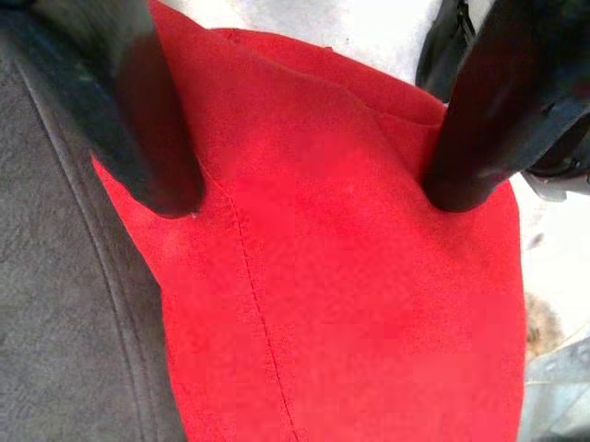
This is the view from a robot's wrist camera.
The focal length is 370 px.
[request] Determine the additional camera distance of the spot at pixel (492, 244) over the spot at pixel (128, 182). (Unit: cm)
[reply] Subtracting the depth of the spot at pixel (128, 182) from that of the spot at pixel (492, 244) gives 3.7 centimeters.
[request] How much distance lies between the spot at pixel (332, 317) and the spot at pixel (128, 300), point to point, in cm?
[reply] The estimated distance from the spot at pixel (128, 300) to the spot at pixel (332, 317) is 11.8 centimeters.
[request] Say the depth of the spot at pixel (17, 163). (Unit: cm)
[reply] Seen from the camera, the spot at pixel (17, 163) lies at a depth of 14.1 centimeters.
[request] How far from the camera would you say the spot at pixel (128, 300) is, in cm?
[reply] From the viewpoint of this photo, the spot at pixel (128, 300) is 16.8 centimeters away.
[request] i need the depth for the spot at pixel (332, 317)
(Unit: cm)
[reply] The camera sees the spot at pixel (332, 317) at a depth of 9.0 centimeters.
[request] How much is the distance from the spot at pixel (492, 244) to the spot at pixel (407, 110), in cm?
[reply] The distance from the spot at pixel (492, 244) to the spot at pixel (407, 110) is 4.7 centimeters.
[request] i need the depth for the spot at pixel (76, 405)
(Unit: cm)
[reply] The spot at pixel (76, 405) has a depth from the camera of 16.2 centimeters.
